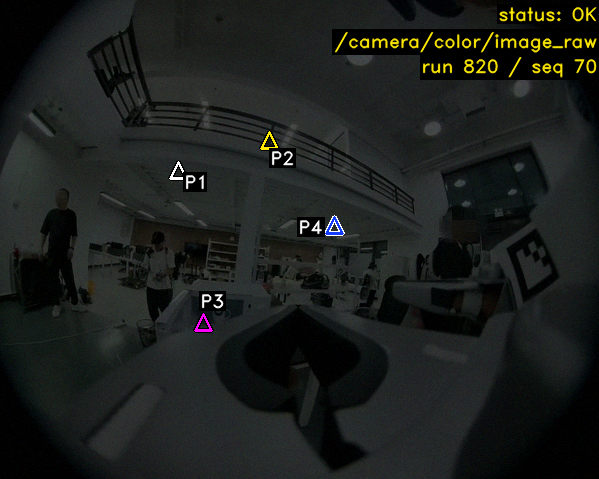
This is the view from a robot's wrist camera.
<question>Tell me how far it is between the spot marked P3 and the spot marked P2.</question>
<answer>2.58 metres</answer>
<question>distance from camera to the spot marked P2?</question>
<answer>2.09 metres</answer>
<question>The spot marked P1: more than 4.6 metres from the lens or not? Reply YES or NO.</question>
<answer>NO</answer>
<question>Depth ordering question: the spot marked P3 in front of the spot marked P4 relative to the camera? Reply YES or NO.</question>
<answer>YES</answer>
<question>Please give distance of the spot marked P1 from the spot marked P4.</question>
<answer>4.72 metres</answer>
